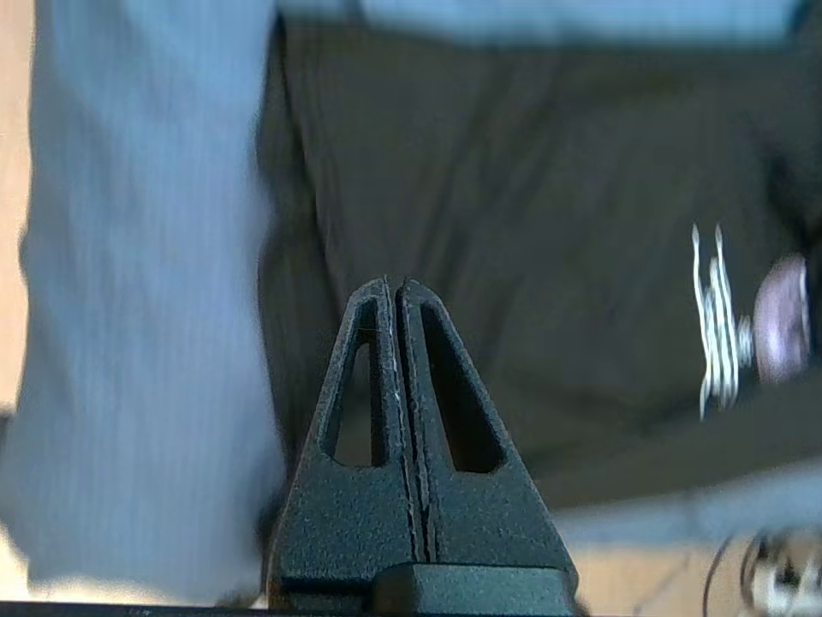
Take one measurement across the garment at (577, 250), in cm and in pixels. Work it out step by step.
Actual size ≈ 29.1 cm
Edge pixels: (571, 48), (585, 506)
Size in the image = √((585 - 571)² + (506 - 48)²) = 458 px
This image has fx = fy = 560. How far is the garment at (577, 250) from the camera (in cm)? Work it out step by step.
Depth = focal length × actual size / size in the image = 560 × 29.1 / 458 = 35.6 cm
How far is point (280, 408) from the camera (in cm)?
31.9
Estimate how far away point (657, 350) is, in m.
0.372
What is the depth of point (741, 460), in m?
0.367
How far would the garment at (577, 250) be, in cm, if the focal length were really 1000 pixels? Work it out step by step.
Depth = focal length × actual size / size in the image = 1000 × 29.1 / 458 = 63.5 cm
